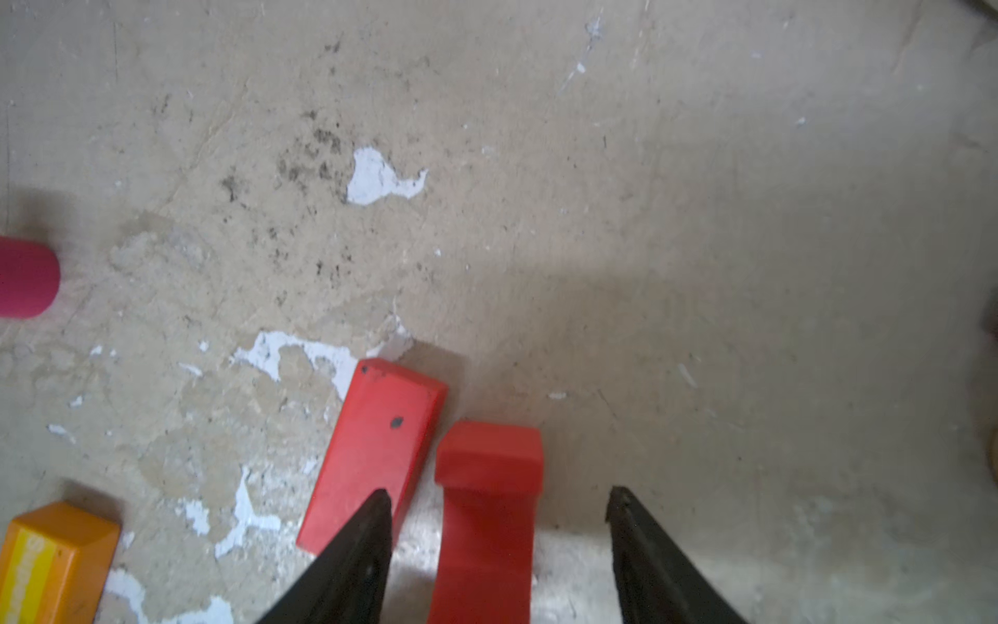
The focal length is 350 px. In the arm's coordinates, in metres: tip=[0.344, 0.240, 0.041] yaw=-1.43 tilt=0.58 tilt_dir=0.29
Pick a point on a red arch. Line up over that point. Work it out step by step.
Red arch: pixel (489, 469)
Where the gripper would land: (495, 504)
Gap right in the picture ≈ -0.001 m
Gap up in the picture ≈ 0.009 m
Picture right, in the arm's axes = (cos(yaw), sin(yaw)) = (cos(-1.43), sin(-1.43)) = (0.140, -0.990)
Picture up, in the arm's axes = (-sin(yaw), cos(yaw)) = (0.990, 0.140)
Move = gap right × picture right + gap up × picture up = -0.001 × (0.140, -0.990) + 0.009 × (0.990, 0.140) = (0.009, 0.002) m
Goal = tip + move = (0.344, 0.240) + (0.009, 0.002) = (0.353, 0.242) m
Length of the move = √(0.009² + 0.002²) = 0.009 m
Lined up already (within 0.02 m)? 0.009 < 0.02, so yes
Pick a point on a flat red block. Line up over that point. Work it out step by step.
Flat red block: pixel (378, 449)
Where the gripper would land: (495, 504)
Gap right in the picture ≈ -0.038 m
Gap up in the picture ≈ 0.010 m
Picture right, in the arm's axes = (cos(yaw), sin(yaw)) = (cos(-1.43), sin(-1.43)) = (0.140, -0.990)
Picture up, in the arm's axes = (-sin(yaw), cos(yaw)) = (0.990, 0.140)
Move = gap right × picture right + gap up × picture up = -0.038 × (0.140, -0.990) + 0.010 × (0.990, 0.140) = (0.005, 0.039) m
Goal = tip + move = (0.344, 0.240) + (0.005, 0.039) = (0.349, 0.279) m
Length of the move = √(0.005² + 0.039²) = 0.039 m
Lined up already (within 0.02 m)? 0.039 ≥ 0.02, so no
